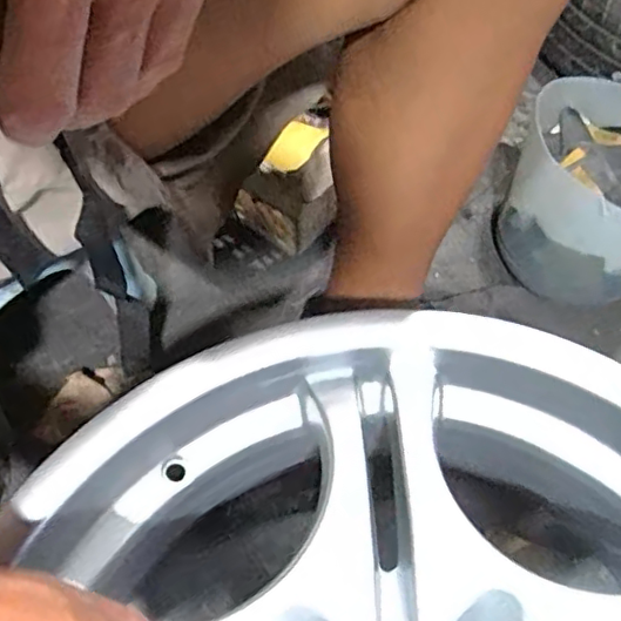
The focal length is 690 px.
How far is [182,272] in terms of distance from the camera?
0.707m

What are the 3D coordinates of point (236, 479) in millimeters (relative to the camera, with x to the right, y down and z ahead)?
(-45, 104, 426)

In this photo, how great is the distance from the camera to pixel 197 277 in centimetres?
70.5

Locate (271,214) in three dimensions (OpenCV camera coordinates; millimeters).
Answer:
(-36, -92, 665)

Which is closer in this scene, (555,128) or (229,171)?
(229,171)

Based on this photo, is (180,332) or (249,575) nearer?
(249,575)

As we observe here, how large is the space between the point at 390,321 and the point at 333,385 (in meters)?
0.052

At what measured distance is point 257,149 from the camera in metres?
0.568

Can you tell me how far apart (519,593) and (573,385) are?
0.120 m

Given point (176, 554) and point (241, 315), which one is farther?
point (241, 315)

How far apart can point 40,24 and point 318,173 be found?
0.418 meters

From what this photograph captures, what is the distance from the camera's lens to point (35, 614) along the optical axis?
27.2 cm

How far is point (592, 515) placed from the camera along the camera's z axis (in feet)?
1.463

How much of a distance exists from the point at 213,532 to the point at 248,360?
21.8 cm

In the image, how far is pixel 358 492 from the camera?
36.2 centimetres

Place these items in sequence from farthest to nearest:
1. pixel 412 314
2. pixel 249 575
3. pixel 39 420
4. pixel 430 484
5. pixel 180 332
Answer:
pixel 180 332 → pixel 39 420 → pixel 249 575 → pixel 412 314 → pixel 430 484

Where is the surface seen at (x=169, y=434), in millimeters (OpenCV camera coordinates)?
(-84, 75, 416)

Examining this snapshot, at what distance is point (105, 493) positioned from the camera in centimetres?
40.0

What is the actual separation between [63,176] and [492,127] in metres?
0.242

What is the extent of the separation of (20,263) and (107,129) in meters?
0.098

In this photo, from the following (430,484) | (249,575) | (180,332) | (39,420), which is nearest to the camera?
(430,484)

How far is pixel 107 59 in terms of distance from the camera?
19.9cm

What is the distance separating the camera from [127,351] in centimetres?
55.8
